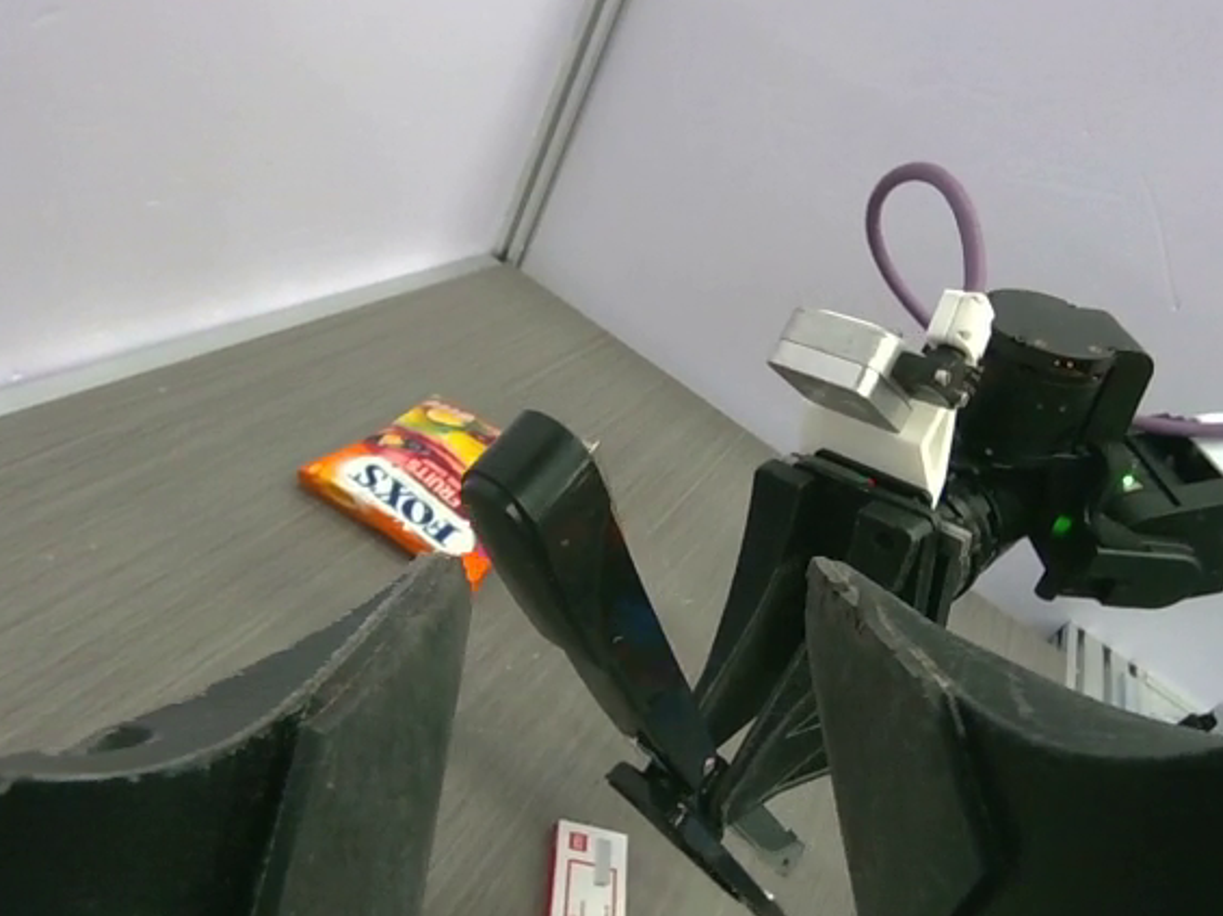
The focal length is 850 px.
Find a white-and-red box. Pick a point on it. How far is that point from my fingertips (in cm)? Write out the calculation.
Where the fingertips would meet: pixel (634, 578), depth ~ 14.9 cm
White-and-red box: pixel (587, 904), depth ~ 41.4 cm
Forward = object depth - fingertip depth = 41.4 - 14.9 = 26.5 cm
Right of the fingertips ~ -2.9 cm
Down from the fingertips ~ 19.2 cm
Total distance = sqrt(forward**2 + right**2 + down**2) = sqrt(26.5**2 + (-2.9)**2 + 19.2**2) = 32.9 cm
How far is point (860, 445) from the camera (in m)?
0.302
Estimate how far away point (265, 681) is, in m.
0.090
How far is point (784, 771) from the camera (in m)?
0.301
